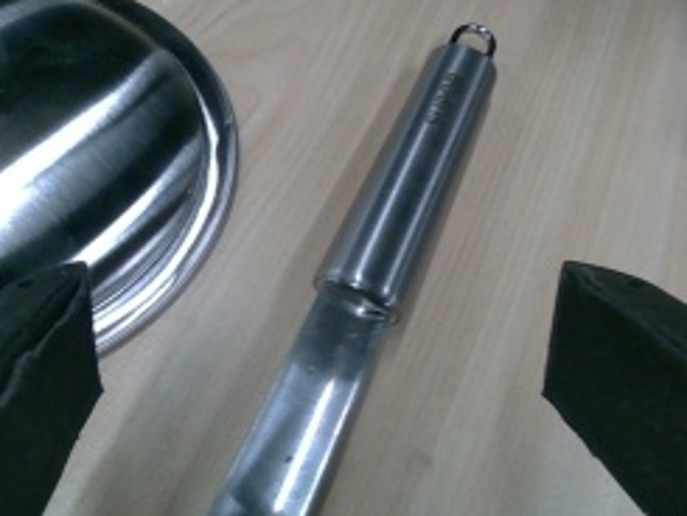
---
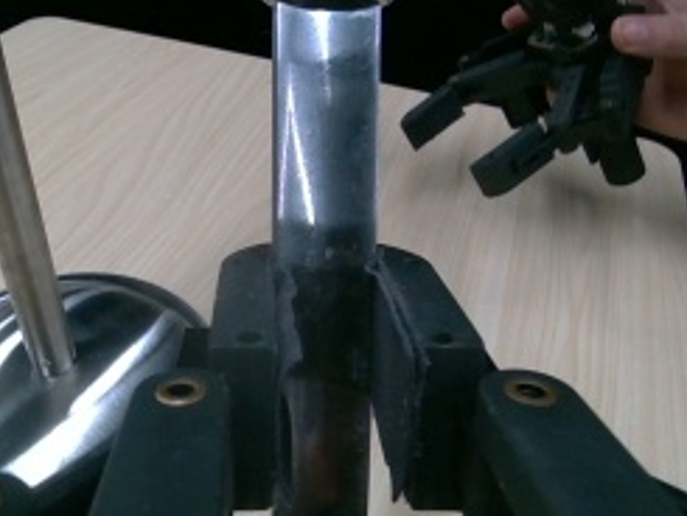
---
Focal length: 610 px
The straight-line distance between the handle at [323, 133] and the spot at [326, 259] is 19 mm.
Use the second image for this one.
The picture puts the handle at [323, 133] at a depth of 91 mm.
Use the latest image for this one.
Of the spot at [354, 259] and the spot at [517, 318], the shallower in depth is the spot at [354, 259].
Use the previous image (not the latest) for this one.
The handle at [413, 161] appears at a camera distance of 165 mm.
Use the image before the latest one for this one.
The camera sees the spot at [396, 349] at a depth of 153 mm.
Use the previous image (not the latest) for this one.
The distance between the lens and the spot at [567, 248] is 182 mm.
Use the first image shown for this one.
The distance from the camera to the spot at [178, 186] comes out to 157 mm.
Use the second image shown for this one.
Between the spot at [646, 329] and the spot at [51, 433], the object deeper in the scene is the spot at [646, 329].
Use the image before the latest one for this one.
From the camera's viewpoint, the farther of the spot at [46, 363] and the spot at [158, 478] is the spot at [158, 478].
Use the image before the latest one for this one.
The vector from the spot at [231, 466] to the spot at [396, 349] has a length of 49 mm.
